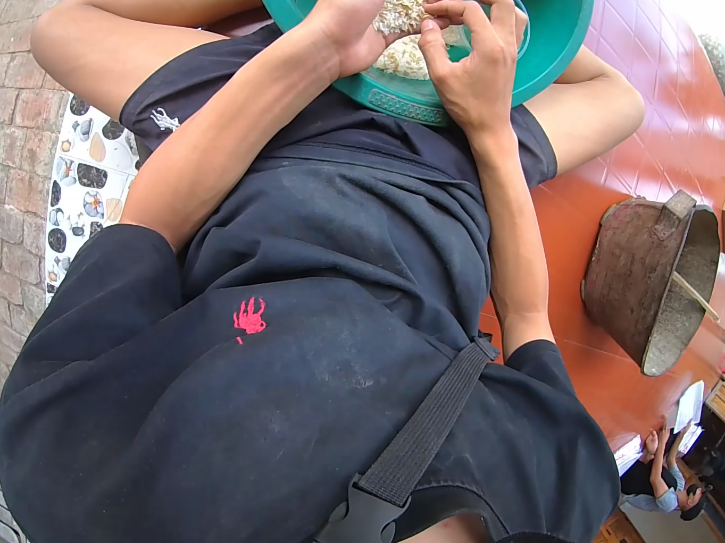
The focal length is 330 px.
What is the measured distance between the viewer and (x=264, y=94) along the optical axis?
199 mm

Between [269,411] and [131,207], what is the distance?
0.708 ft

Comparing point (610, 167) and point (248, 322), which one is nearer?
point (248, 322)

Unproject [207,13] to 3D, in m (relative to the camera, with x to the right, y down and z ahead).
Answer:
(-0.179, -0.306, 0.262)

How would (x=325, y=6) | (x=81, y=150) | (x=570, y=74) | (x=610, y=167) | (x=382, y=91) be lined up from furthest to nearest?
(x=610, y=167), (x=81, y=150), (x=570, y=74), (x=382, y=91), (x=325, y=6)

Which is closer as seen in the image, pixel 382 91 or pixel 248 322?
pixel 248 322

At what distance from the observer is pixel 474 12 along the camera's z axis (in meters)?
0.19

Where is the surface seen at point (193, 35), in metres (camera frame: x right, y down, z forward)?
(-0.177, -0.252, 0.245)

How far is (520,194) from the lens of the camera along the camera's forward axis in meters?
0.29

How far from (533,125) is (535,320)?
0.22m

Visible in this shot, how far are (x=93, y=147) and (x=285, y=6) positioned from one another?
0.51 meters

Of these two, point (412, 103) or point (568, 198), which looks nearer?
point (412, 103)

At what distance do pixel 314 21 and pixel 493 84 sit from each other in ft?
0.48

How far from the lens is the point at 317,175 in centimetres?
23.8

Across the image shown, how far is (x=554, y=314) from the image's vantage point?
1.885ft

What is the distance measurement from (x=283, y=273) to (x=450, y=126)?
204 millimetres

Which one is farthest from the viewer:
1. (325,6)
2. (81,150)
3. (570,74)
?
(81,150)

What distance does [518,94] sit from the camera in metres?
0.28

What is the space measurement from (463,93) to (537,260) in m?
0.20

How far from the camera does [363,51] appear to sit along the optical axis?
205mm

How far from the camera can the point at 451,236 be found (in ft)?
0.85

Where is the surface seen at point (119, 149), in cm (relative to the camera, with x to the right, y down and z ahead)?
(-44.7, -22.8, 44.9)

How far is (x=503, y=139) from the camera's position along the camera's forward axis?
0.829ft
